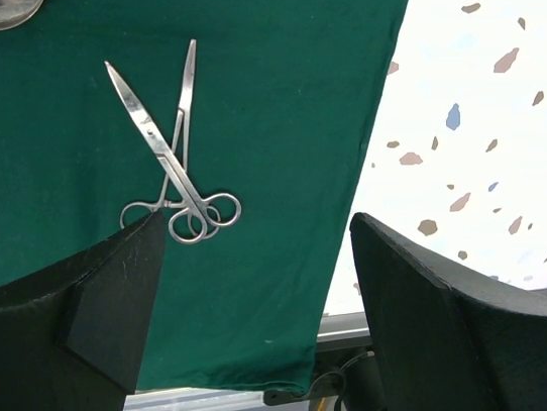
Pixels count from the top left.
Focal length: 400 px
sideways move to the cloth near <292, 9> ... Right by 0.8 inches.
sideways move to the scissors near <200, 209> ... Left by 1.7 inches.
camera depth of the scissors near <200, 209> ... 11.2 inches.
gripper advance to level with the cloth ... 5.8 inches.
